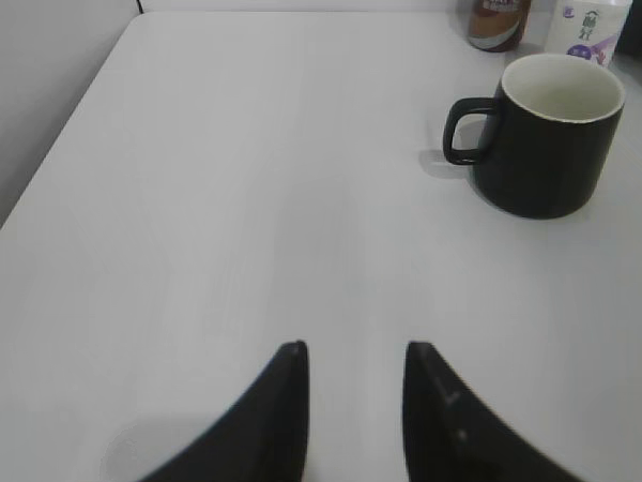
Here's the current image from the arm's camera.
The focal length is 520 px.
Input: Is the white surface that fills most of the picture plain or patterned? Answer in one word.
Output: Plain
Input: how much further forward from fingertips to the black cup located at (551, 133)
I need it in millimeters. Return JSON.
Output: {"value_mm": 240}
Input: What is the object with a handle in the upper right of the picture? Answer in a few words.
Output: A black mug
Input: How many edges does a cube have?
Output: A cube has 12 edges.
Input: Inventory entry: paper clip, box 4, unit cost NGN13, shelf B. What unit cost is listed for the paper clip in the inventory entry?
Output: The listed unit cost is NGN13.
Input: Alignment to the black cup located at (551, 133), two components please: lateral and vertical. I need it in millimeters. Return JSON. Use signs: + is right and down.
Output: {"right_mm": 130, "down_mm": -14}
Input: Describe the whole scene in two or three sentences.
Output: A black mug with a pale inside stands on a white table, its handle pointing left. Behind it, cut off by the top edge, are a brown object and a white one with purple markings. Two dark gripper fingers reach in from the bottom, and most of the table is empty.
